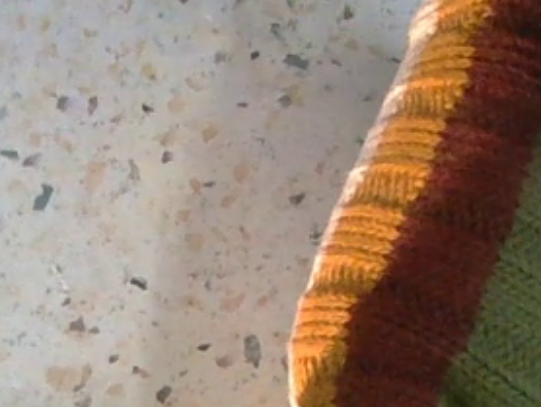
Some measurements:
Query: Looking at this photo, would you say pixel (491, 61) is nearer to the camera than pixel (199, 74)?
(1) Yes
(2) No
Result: 1
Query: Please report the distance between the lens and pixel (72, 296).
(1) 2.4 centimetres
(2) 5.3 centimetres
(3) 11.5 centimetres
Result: 3
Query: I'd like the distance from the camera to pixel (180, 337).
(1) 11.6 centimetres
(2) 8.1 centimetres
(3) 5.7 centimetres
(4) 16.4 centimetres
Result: 1
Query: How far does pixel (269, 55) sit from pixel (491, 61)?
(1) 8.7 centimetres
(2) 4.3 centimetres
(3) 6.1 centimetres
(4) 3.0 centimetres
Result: 2
